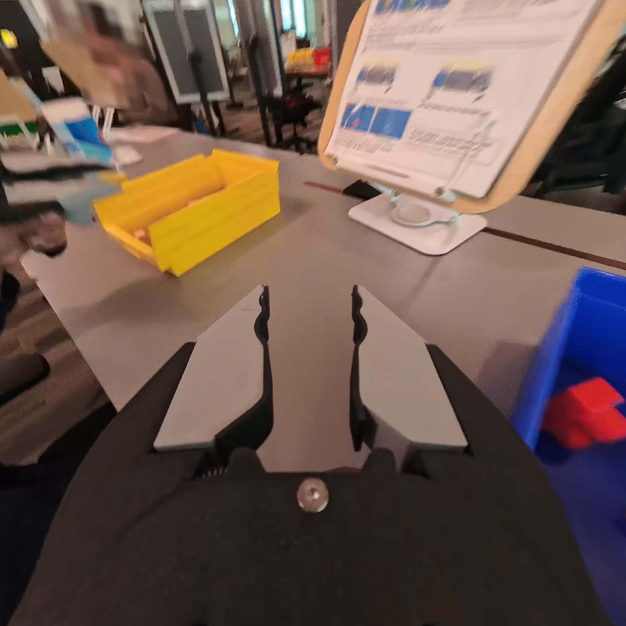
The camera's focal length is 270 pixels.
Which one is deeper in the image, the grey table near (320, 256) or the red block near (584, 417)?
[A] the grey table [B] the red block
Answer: [A]
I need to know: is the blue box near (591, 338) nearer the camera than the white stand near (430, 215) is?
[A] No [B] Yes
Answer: [B]
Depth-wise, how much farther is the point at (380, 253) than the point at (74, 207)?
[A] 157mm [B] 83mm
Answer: [A]
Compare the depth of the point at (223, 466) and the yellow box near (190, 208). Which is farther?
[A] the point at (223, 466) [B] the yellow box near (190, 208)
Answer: [B]
